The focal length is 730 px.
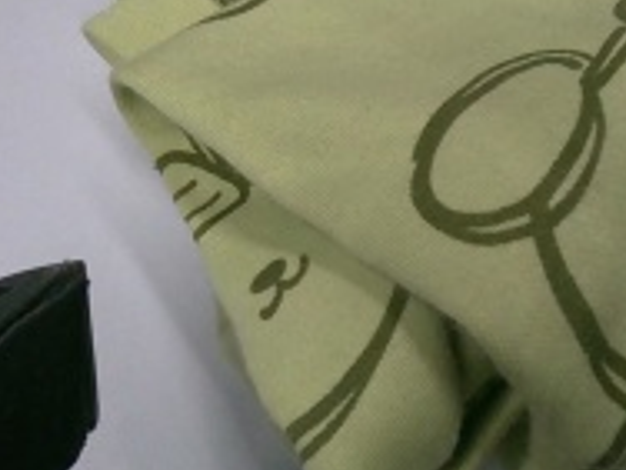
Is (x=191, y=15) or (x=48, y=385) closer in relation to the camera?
(x=48, y=385)

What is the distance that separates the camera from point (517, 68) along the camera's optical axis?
0.301ft

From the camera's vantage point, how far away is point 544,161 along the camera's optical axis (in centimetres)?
7.9

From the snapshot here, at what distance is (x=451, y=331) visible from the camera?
8.0cm

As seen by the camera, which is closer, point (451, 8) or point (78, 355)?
point (78, 355)

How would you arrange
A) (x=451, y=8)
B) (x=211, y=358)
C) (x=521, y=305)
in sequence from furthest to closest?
1. (x=211, y=358)
2. (x=451, y=8)
3. (x=521, y=305)

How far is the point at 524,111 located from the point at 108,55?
0.286 ft

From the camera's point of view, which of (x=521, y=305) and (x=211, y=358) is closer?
(x=521, y=305)

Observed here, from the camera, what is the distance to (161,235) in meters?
0.146

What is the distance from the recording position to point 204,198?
0.113 m

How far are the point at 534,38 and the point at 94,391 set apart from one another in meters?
0.073

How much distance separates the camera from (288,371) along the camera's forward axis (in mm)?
85

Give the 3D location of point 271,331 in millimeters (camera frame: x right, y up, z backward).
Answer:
(-5, -12, -89)

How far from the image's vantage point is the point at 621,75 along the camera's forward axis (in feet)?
0.280

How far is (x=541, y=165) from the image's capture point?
7.9 cm

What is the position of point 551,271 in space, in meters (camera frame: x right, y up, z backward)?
(0.025, -0.004, -0.073)

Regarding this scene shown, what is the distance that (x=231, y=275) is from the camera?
0.100m

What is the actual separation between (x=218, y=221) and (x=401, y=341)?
41 millimetres

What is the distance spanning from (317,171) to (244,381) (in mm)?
54

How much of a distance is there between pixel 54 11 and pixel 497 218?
0.144 meters

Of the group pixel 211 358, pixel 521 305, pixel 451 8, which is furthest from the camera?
pixel 211 358

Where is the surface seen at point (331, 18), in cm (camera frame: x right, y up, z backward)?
(0.3, 3.3, -11.1)
